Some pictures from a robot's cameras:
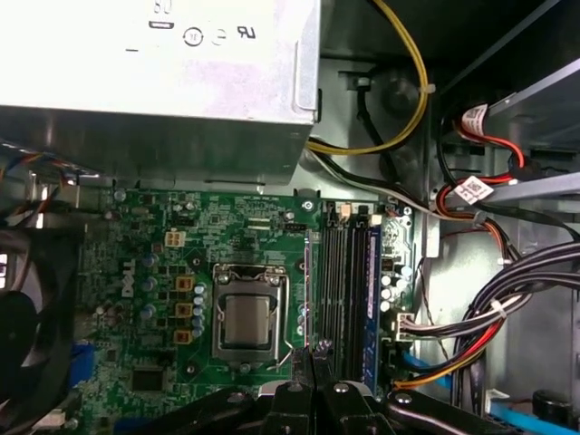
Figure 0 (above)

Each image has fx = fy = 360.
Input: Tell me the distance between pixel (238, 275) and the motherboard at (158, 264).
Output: Approximately 2.2 inches.
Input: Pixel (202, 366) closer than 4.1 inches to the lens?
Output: No.
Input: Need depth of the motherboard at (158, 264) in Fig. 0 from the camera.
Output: Approximately 9.9 inches.
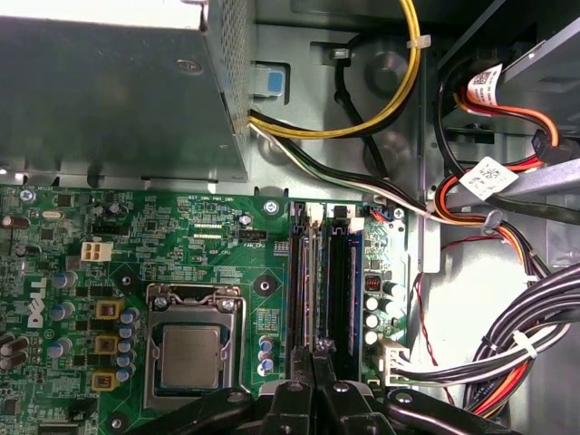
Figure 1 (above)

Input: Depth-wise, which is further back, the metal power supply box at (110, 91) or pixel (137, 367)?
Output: Pixel (137, 367).
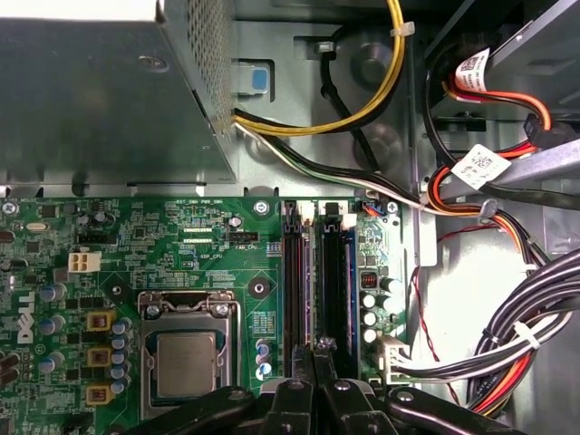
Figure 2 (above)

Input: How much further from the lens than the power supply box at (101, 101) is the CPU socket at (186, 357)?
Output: Approximately 3.8 inches.
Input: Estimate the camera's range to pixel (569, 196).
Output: Approximately 5.5 inches.
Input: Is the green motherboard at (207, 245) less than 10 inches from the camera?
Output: Yes.
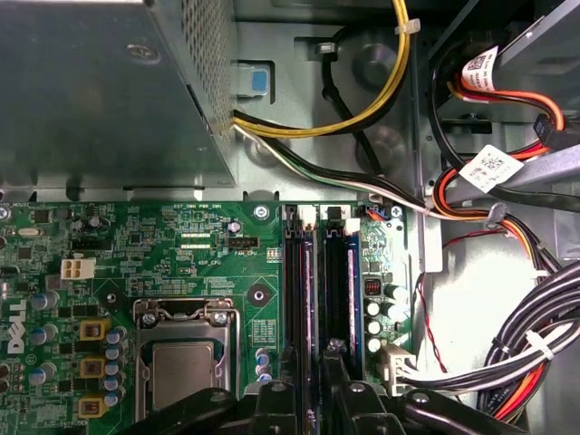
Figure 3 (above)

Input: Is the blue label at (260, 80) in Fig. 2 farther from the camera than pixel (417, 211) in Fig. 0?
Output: No.
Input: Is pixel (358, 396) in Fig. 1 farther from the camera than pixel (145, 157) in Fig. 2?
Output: No.
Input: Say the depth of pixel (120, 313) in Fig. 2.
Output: Approximately 7.4 inches.
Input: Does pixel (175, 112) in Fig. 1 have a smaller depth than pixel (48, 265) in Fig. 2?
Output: Yes.
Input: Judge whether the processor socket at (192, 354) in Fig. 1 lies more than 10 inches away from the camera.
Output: No.
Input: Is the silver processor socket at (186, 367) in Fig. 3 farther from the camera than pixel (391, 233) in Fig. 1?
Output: No.
